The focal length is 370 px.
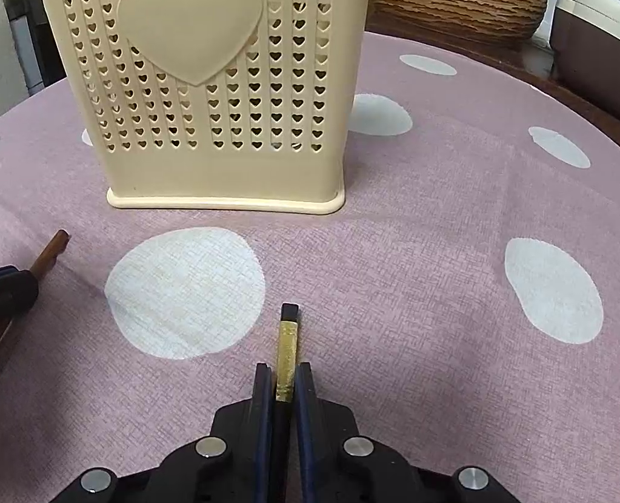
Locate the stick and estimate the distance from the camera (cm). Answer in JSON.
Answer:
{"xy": [54, 251], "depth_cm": 16.0}

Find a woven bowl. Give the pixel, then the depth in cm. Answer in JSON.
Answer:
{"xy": [457, 0], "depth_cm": 47.6}

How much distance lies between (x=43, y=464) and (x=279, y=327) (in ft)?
0.35

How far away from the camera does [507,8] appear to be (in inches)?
18.23

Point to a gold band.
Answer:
(288, 339)

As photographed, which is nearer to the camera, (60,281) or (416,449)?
(416,449)

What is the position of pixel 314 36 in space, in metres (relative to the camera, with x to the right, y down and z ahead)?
(0.003, -0.081, 0.124)

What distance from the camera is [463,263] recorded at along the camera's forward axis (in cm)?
17.1

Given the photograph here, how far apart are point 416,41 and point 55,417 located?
2.072 ft

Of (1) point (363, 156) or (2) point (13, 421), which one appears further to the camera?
(1) point (363, 156)

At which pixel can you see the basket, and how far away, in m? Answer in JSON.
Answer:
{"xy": [214, 72], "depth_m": 0.135}

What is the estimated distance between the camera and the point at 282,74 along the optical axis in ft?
0.45

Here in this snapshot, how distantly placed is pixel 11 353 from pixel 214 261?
0.347ft

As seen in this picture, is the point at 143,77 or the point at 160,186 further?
the point at 160,186

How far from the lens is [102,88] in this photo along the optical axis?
13.7cm

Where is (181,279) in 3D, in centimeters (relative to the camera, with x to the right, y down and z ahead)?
(-5.6, 1.2, 15.6)

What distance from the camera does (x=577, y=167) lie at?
26.3cm

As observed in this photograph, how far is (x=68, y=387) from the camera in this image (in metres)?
0.12

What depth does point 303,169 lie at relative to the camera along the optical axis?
17.4 centimetres

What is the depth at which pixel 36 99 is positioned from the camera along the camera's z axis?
324mm
